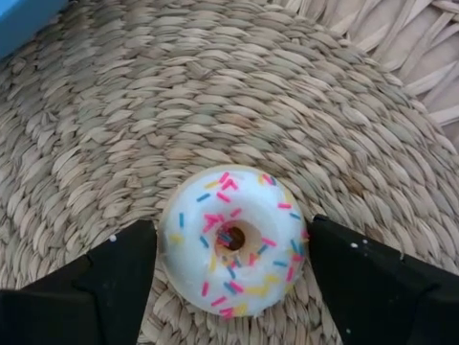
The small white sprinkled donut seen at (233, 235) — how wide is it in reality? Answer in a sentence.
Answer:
It measures about 0.046m.
